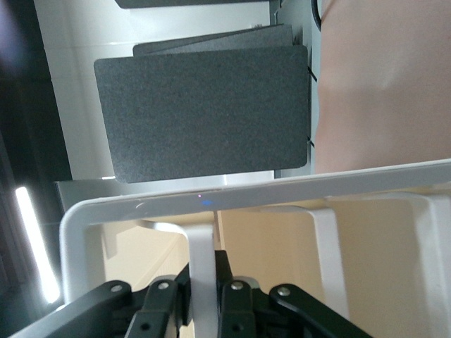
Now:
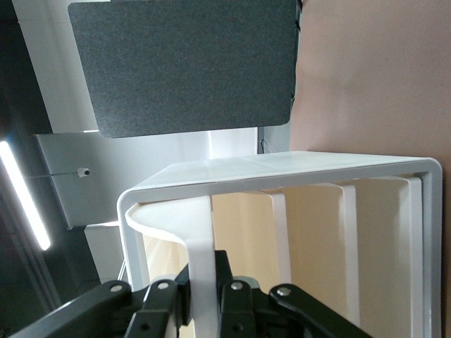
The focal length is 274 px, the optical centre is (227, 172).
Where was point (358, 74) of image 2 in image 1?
[404, 69]
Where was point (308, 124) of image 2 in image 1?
[337, 146]
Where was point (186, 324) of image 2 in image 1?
moved
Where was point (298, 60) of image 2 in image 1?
[320, 80]
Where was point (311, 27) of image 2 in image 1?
[334, 39]
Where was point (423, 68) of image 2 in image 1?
out of view
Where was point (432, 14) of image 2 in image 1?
out of view
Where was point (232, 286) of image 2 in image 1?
on the gripper
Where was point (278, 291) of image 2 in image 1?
on the gripper
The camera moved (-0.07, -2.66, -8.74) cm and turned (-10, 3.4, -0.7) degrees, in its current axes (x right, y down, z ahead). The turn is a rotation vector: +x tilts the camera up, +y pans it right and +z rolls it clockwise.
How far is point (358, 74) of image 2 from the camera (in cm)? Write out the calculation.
Match in image 1: (404, 69)
Lens distortion: small
Without the rotation = (404, 69) rotated by (10, -3.4, 0.7) degrees = (397, 17)
Parallax in y = 17 - 74 = -57 px
Pixels from centre = 17 - 172 = -155 px
Depth = (focal length × move down - pixels from centre × move ahead) / parallax = (274 × (-2.66) - (-155) × (-8.74)) / (-57) = (-728.84 - 1354.7) / (-57) = -2083.54 / (-57) = 36.6 cm
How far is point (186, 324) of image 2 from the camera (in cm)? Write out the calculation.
Match in image 1: it moved, so can't triangulate
Depth by eye ≈ 12.6 cm
